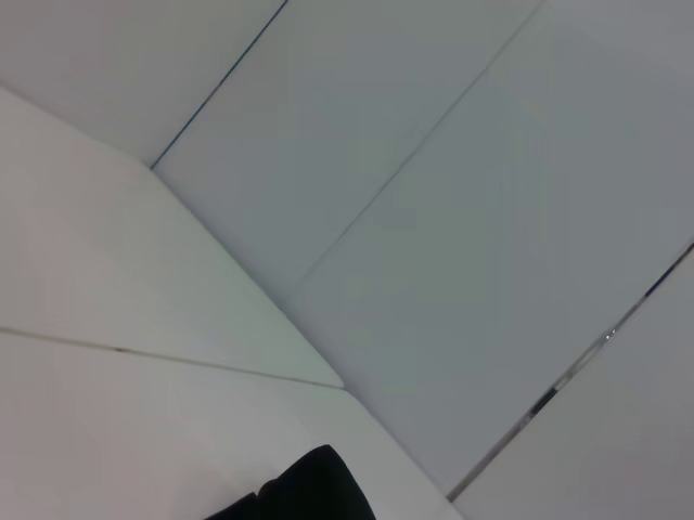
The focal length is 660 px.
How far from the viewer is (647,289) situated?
0.813m

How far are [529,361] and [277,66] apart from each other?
63.1cm

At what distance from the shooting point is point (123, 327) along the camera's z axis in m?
0.563

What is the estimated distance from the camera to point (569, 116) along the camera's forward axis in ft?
2.941

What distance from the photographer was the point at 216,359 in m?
0.658

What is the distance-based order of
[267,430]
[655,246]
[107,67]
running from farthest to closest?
[107,67]
[655,246]
[267,430]

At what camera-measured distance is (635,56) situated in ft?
2.876

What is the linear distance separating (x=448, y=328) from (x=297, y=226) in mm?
291

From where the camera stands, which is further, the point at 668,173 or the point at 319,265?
the point at 319,265

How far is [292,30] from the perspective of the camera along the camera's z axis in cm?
111.5

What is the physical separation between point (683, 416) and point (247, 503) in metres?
0.560

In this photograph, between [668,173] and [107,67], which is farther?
[107,67]

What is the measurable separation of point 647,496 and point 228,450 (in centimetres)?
52.4

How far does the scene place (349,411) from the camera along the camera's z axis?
85.1 centimetres

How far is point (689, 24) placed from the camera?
33.73 inches

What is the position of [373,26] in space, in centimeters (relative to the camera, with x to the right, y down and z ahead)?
(5.4, -37.7, 105.3)

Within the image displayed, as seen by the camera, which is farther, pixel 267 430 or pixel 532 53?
pixel 532 53

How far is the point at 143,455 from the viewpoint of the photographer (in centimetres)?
42.8

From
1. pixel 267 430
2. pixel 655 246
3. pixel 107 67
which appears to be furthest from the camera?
pixel 107 67

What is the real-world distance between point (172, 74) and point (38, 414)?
80.2cm

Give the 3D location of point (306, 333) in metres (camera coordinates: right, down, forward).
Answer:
(-0.050, 0.104, 0.990)

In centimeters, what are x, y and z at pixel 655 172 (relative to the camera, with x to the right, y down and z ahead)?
(39.6, -11.5, 83.7)

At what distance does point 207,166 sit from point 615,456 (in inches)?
29.90
